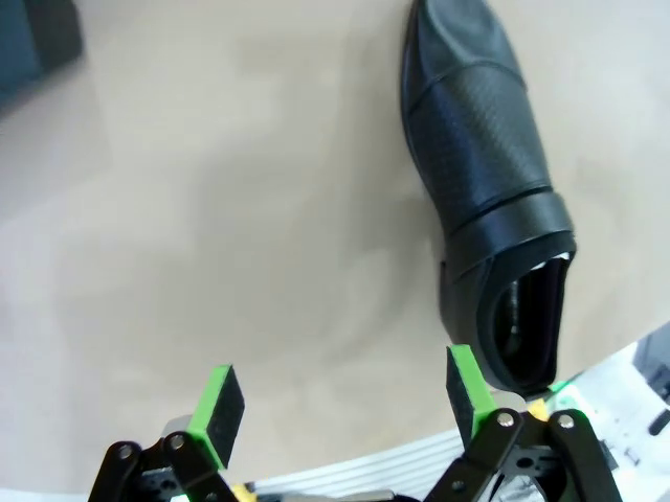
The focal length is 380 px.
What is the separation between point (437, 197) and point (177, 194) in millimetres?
163

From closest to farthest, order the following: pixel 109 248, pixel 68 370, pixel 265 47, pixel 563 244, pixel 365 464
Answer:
pixel 563 244 < pixel 265 47 < pixel 109 248 < pixel 68 370 < pixel 365 464

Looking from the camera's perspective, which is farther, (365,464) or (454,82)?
(365,464)

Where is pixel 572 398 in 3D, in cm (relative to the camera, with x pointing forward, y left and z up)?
(53.3, -40.2, -24.4)

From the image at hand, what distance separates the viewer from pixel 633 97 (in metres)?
0.250

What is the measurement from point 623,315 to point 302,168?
1.287 feet

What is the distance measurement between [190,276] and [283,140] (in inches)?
4.42

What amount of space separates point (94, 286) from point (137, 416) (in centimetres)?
13.5

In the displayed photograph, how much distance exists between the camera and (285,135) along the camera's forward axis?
22.6 cm

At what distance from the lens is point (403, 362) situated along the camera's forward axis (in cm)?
31.0

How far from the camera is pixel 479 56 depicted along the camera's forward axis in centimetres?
18.5

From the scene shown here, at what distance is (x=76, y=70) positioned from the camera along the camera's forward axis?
7.20 inches

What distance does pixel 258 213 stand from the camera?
24.2 centimetres

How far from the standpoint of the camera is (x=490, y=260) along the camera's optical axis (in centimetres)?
18.8

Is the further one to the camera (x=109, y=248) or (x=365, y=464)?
(x=365, y=464)

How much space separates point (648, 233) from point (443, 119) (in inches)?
11.95

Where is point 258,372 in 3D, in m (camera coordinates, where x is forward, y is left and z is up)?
(0.290, 0.063, -0.093)

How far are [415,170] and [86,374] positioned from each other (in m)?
0.312

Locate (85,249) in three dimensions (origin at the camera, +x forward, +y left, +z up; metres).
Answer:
(0.228, 0.178, 0.005)

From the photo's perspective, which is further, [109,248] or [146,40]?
[109,248]

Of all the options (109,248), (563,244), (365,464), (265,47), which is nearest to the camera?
(563,244)

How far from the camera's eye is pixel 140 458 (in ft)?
0.283

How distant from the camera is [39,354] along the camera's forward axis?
25.2 cm
